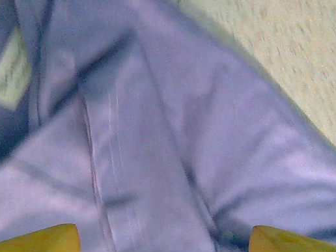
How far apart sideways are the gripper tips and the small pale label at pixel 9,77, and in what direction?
8.4 centimeters to the left
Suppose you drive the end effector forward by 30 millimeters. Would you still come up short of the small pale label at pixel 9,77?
Yes
